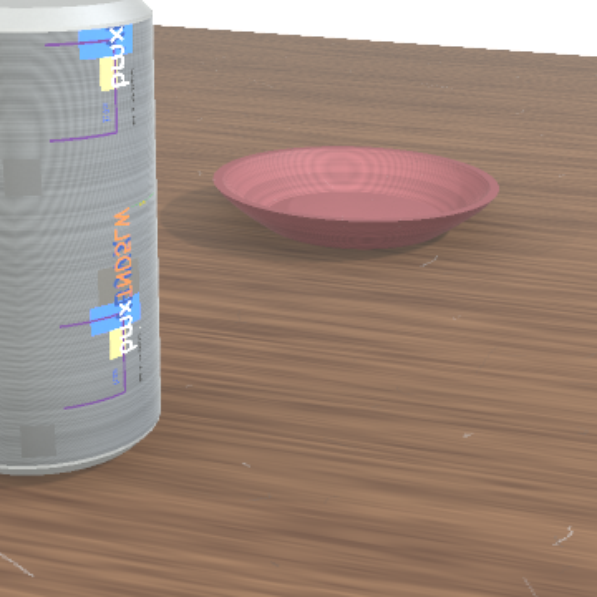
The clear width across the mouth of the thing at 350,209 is 11.9 cm.
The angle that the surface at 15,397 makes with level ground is 90 deg.
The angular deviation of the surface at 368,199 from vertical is 89 deg.
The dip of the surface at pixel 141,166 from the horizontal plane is 90 deg.
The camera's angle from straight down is 69 deg.
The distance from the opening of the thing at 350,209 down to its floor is 1.7 cm.
